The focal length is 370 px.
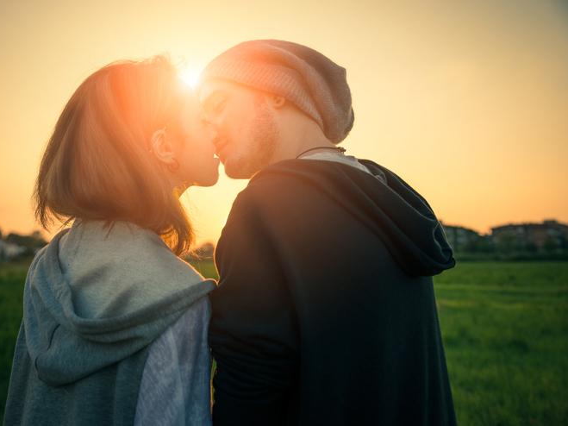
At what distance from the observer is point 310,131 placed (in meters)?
2.12

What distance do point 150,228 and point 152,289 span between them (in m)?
0.36

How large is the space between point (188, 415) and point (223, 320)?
0.35 meters

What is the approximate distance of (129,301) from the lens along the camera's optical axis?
4.12 ft

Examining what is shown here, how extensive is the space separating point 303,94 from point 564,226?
8788cm

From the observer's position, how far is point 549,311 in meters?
13.1

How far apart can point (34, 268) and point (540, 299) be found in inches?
822

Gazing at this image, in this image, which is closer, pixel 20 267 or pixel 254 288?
pixel 254 288

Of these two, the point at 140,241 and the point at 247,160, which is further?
the point at 247,160

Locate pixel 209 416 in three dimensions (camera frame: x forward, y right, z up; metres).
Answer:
(1.32, -0.27, -0.73)

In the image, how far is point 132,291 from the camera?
4.16 ft

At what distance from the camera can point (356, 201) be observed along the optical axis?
132 centimetres

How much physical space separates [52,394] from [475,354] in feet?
27.8

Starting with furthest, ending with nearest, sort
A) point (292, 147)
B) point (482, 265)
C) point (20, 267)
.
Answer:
point (482, 265)
point (20, 267)
point (292, 147)

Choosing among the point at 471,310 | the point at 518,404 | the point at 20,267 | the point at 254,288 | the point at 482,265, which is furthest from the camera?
the point at 482,265

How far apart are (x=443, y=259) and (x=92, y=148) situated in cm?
144

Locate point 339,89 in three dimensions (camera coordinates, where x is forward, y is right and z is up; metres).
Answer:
(2.13, 0.32, 0.72)

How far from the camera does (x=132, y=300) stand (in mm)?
1254

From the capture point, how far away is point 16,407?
154 cm

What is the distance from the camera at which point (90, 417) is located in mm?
1286

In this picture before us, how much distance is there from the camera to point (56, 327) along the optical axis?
1314 millimetres

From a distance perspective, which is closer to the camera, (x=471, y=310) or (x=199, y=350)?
(x=199, y=350)

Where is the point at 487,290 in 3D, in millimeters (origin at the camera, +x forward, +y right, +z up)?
(21827, 12079, -4575)
